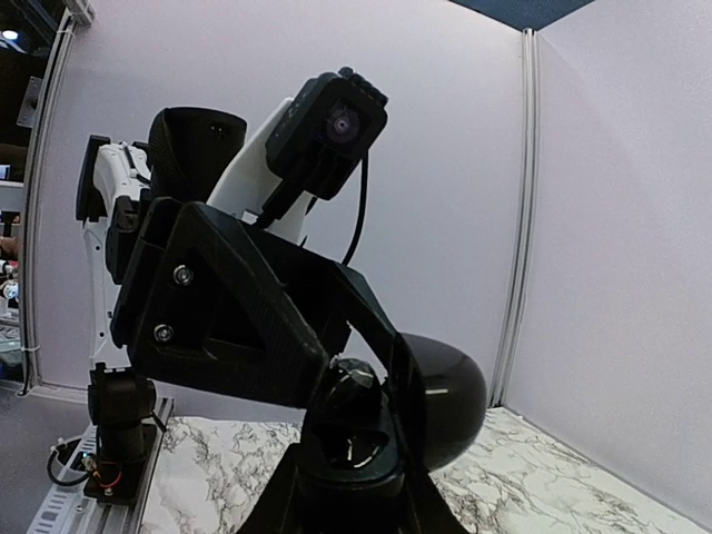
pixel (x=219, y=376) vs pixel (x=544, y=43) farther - Pixel (x=544, y=43).
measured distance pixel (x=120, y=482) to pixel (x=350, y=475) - 47.2cm.
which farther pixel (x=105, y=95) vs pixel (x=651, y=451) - Pixel (x=105, y=95).
